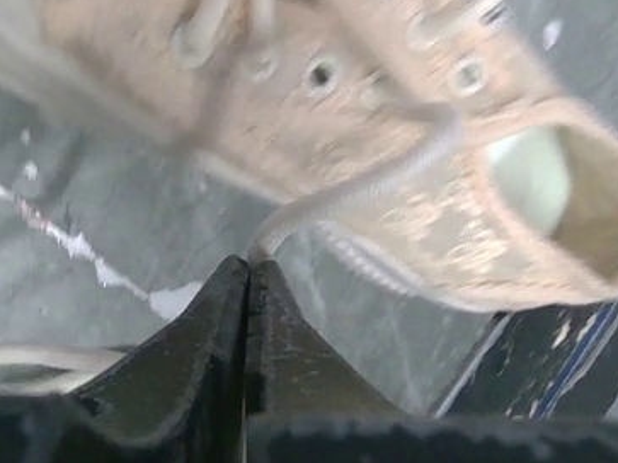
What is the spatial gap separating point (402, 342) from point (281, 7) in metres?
0.168

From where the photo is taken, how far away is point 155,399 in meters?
0.080

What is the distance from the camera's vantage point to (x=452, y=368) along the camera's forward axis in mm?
313

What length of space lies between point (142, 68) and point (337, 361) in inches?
3.04

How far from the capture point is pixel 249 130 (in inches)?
6.29

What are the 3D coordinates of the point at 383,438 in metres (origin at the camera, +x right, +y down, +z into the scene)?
(0.003, 0.009, 0.034)

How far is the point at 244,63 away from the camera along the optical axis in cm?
15.2

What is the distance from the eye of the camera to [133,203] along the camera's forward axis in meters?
0.204

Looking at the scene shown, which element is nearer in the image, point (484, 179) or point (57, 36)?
point (57, 36)

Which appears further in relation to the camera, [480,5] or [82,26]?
[480,5]

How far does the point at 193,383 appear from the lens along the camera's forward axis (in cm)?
8.4

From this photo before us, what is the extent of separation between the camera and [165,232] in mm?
213

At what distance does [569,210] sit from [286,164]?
0.343ft

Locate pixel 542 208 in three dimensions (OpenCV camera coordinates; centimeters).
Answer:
(7.0, -0.7, 22.4)

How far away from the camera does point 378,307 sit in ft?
0.900

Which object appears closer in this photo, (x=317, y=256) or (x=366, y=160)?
(x=366, y=160)

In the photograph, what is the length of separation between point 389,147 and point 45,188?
0.089 meters

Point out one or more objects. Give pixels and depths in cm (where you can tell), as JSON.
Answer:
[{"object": "shoe", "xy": [314, 28], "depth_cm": 15.8}, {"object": "white lace", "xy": [360, 189]}]
